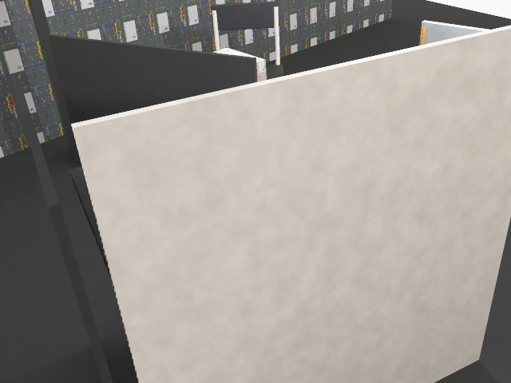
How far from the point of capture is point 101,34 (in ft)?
12.295

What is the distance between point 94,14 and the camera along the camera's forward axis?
3.662 m

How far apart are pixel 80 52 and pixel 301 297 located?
2.582 ft

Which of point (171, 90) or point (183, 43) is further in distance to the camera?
point (183, 43)

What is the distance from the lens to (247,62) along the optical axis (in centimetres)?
100.8

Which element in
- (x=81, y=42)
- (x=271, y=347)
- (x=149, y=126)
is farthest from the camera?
(x=271, y=347)

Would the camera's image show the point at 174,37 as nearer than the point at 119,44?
No

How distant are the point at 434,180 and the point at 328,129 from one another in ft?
1.271

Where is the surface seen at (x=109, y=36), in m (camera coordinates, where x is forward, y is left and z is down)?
(3.793, 1.044, -1.113)

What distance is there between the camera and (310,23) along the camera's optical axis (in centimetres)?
521.9

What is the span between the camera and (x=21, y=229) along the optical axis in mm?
2776

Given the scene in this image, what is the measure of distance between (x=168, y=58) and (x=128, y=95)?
168 millimetres

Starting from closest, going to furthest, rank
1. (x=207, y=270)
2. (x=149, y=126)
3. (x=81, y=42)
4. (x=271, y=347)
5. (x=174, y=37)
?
1. (x=149, y=126)
2. (x=207, y=270)
3. (x=81, y=42)
4. (x=271, y=347)
5. (x=174, y=37)

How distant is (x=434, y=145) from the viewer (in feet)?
4.190

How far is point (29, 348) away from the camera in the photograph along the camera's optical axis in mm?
2050

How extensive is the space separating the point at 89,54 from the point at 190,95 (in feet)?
0.944

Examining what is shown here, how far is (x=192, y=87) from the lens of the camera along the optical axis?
110.6cm

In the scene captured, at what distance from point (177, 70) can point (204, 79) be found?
6.9 cm

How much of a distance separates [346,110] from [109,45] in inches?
21.20

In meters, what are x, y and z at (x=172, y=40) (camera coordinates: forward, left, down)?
(4.168, 0.657, -1.192)

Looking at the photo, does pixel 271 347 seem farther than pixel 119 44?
Yes

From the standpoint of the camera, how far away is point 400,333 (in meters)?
1.575

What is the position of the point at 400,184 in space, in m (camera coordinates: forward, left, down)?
(1.285, -0.352, -0.016)
